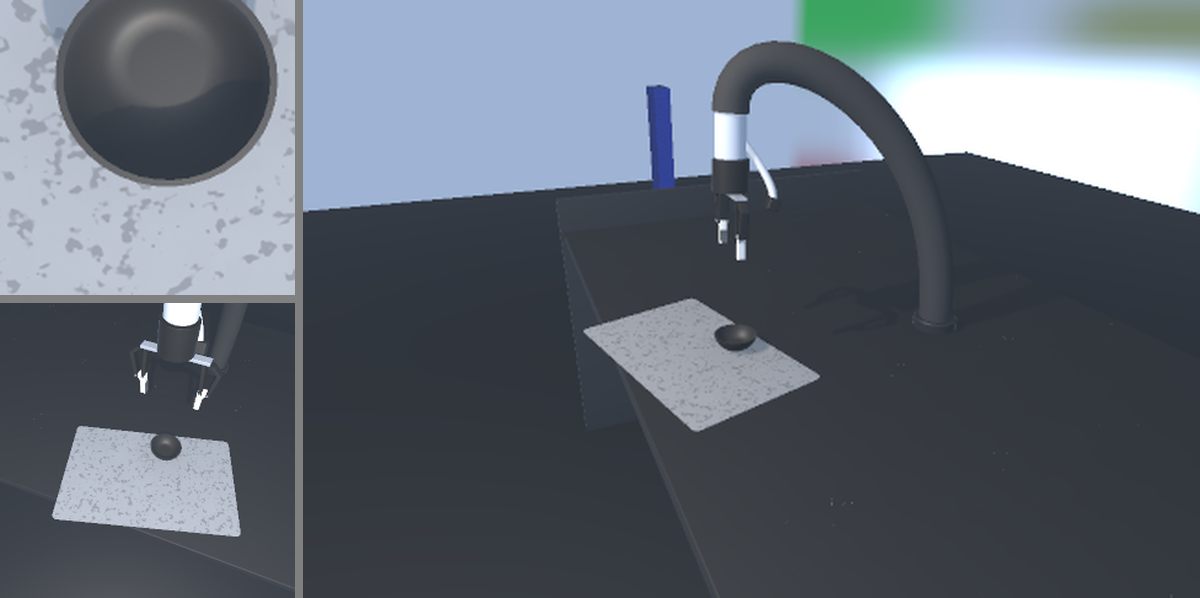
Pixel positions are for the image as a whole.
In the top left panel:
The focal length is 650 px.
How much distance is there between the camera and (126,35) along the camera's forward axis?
27.1cm

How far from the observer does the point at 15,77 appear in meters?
0.283

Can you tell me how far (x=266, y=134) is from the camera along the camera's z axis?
0.948 feet

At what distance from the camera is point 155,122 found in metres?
0.283

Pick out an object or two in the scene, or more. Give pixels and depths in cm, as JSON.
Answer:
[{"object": "bowl", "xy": [166, 79], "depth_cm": 27.7}]

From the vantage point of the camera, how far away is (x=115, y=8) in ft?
0.842

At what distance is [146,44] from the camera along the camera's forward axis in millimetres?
272
